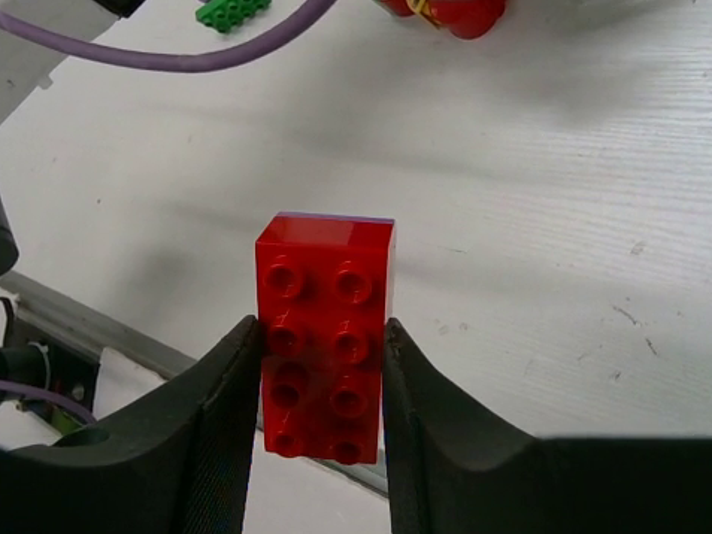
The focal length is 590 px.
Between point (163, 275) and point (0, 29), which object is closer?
point (0, 29)

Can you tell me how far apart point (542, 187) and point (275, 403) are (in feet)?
0.916

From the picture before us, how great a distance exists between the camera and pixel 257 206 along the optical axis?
51.3cm

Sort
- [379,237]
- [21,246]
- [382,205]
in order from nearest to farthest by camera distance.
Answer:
[379,237], [382,205], [21,246]

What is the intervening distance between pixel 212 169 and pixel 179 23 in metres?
0.163

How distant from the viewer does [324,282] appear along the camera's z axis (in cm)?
13.7

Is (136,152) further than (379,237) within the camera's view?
Yes

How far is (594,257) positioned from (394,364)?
0.279 meters

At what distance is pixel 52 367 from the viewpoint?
66.8 cm

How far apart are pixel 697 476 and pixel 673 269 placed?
1.108ft

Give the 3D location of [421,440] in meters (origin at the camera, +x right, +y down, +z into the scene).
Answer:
(0.009, 0.023, 0.077)

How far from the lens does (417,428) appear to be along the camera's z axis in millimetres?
81

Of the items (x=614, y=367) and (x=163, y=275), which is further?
(x=163, y=275)

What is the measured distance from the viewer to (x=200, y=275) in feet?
1.810

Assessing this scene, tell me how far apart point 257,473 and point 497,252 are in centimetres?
27.9

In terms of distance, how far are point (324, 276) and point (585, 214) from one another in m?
0.269

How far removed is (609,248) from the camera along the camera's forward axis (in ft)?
1.149

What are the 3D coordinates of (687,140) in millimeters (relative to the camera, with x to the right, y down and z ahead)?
(187, -71, 329)

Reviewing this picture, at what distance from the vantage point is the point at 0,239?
1.283 feet

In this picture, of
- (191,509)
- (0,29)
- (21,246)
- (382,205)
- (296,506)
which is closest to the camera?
(191,509)

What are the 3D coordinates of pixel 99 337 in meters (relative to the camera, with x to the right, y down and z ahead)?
(-0.285, 0.079, 0.643)

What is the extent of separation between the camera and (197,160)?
0.559 meters

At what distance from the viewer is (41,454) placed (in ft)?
0.214
